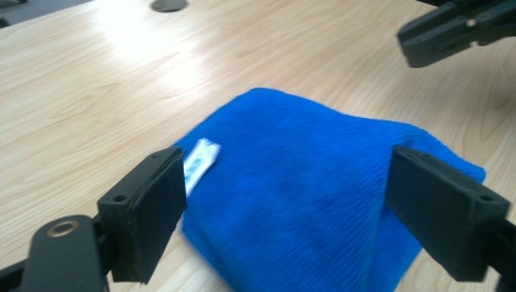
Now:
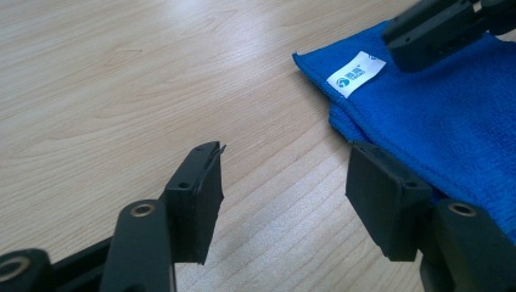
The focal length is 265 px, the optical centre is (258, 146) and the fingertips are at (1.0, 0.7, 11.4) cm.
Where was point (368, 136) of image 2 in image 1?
[208, 238]
